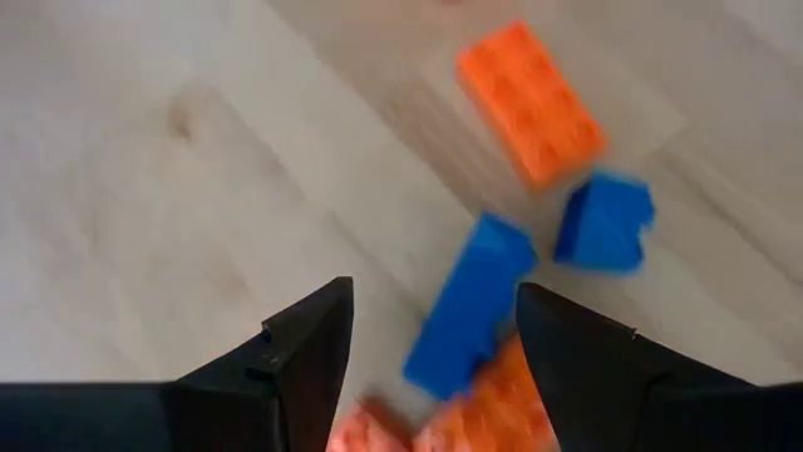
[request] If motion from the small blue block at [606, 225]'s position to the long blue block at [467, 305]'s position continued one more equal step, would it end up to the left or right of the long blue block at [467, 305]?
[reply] Left.
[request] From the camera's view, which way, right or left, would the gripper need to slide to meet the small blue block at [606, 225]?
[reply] Right.
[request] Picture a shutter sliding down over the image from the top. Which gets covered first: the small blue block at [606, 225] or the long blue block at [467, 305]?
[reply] The small blue block.
